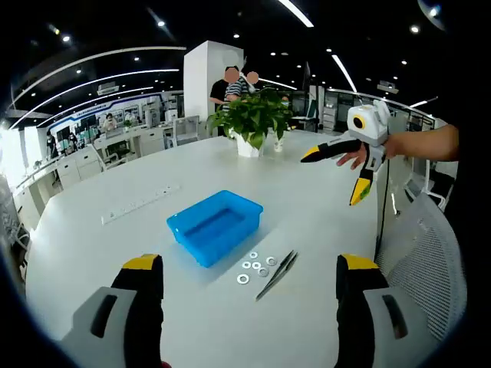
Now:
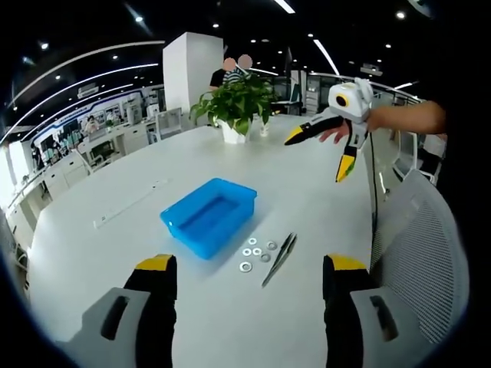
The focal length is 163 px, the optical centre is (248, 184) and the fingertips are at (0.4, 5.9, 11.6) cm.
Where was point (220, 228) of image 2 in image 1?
[224, 239]
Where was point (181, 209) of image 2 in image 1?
[188, 217]
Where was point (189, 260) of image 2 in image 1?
[190, 266]
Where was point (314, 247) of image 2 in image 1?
[315, 266]
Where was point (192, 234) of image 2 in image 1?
[195, 241]
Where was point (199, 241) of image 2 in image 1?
[202, 249]
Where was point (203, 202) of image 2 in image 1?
[210, 212]
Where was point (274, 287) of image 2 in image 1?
[271, 300]
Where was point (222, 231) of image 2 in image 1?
[225, 242]
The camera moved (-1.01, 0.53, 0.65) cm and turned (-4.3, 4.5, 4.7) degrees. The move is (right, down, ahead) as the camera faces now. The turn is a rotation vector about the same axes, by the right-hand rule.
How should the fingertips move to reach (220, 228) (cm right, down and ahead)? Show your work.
Match in image 1: (224, 239)
Lens distortion: small
Corrected for the turn = (224, 239) rotated by (4.3, -4.5, -4.7) degrees = (216, 229)
Parallax in x = 216 - 220 = -4 px, too small to triangulate
Estimated depth ~ 25.3 cm
Right of the camera ~ -4.5 cm
Down from the camera ~ 7.1 cm
Offset = (right, down, depth) - fingertips = (-4.5, 7.1, 25.3) - (0.4, 5.9, 11.6) = (-4.9, 1.2, 13.7) cm
Would the fingertips close on that exact spot? no
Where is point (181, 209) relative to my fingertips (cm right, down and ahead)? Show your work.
Match in image 1: (188, 217)
Lens distortion: small
Corrected for the turn = (188, 217) rotated by (4.3, -4.5, -4.7) degrees = (176, 211)
Parallax in x = 176 - 181 = -5 px, too small to triangulate
Estimated depth ~ 31.1 cm
Right of the camera ~ -13.8 cm
Down from the camera ~ 5.1 cm
Offset = (right, down, depth) - fingertips = (-13.8, 5.1, 31.1) - (0.4, 5.9, 11.6) = (-14.2, -0.8, 19.5) cm
Would the fingertips close on that exact spot? no
